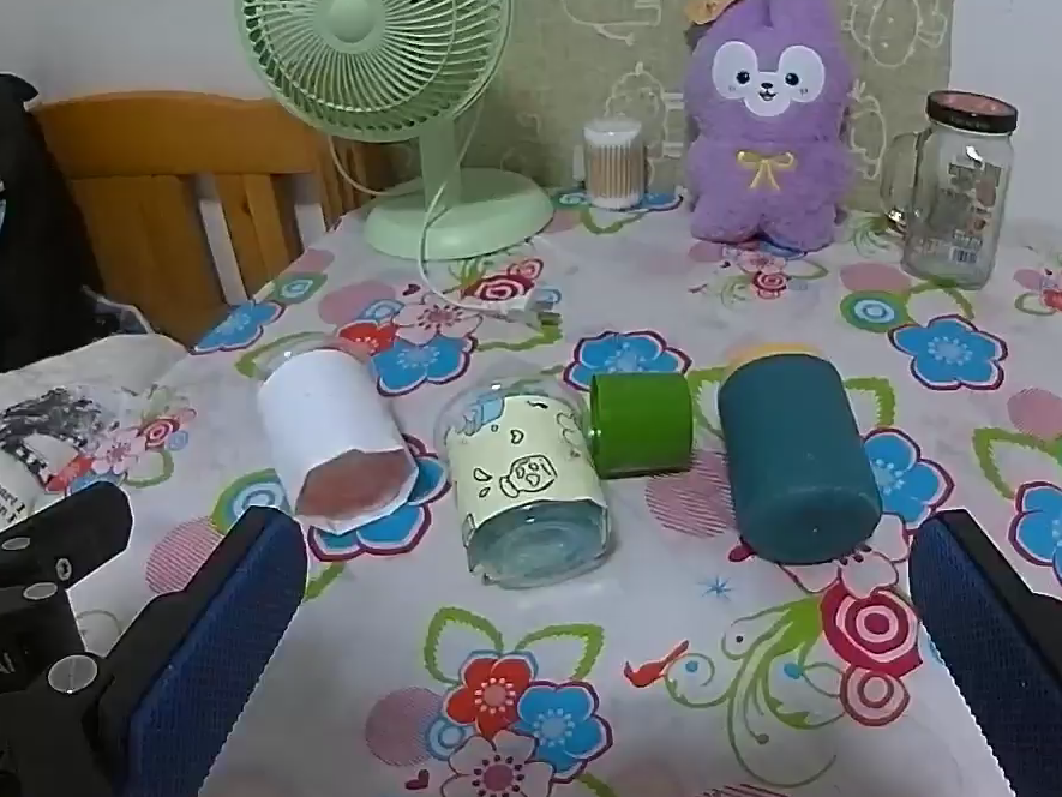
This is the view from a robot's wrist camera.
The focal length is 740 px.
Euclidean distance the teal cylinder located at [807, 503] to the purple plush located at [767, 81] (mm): 375
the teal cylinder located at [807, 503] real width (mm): 63
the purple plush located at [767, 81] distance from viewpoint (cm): 56.1
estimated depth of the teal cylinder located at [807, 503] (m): 0.297
